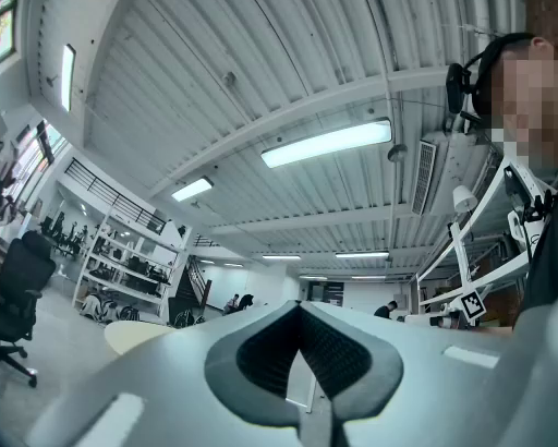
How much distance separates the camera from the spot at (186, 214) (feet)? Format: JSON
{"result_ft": 14.2}
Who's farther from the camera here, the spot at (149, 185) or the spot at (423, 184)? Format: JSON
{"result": "spot at (149, 185)"}
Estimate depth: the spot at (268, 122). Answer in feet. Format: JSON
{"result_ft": 4.6}
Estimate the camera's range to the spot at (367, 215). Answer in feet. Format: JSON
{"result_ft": 8.1}
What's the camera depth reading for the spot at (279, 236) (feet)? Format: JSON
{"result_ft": 14.2}
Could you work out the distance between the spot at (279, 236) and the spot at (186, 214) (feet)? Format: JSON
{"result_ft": 8.6}
